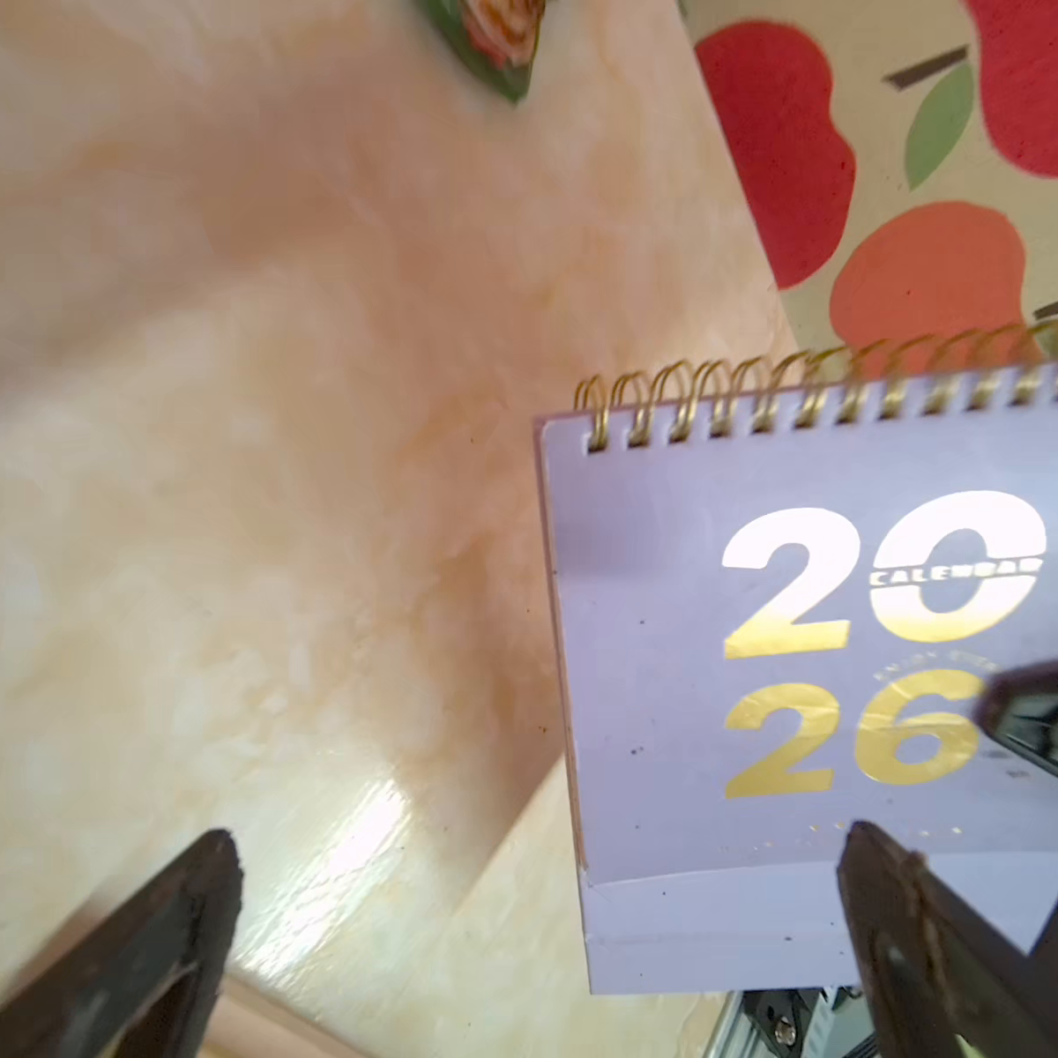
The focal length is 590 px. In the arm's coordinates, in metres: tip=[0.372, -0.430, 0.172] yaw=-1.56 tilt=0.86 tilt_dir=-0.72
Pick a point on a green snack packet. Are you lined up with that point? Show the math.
Green snack packet: at (480, 41)
Going straight down, the gripper lands at: (280, 720)
Offset right in the image ≈ 0.063 m
Offset up in the image ≈ 0.266 m
Image right, in the arm's axes = (cos(yaw), sin(yaw)) = (cos(-1.56), sin(-1.56)) = (0.011, -1.000)
Image up, in the arm's axes = (-sin(yaw), cos(yaw)) = (1.000, 0.011)
Move = offset right · image right + offset up · image up = 0.063 · (0.011, -1.000) + 0.266 · (1.000, 0.011) = (0.267, -0.060) m
New position = tip + move = (0.372, -0.430) + (0.267, -0.060) = (0.639, -0.490) m
Length of the move = √(0.267² + (-0.060)²) = 0.274 m
Lined up (within 0.02 m)? 0.274 ≥ 0.02, so no
